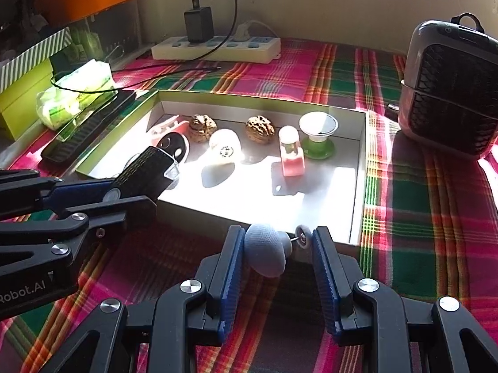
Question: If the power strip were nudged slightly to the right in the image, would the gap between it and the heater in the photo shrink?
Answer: Yes.

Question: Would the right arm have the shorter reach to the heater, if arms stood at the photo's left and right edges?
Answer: Yes.

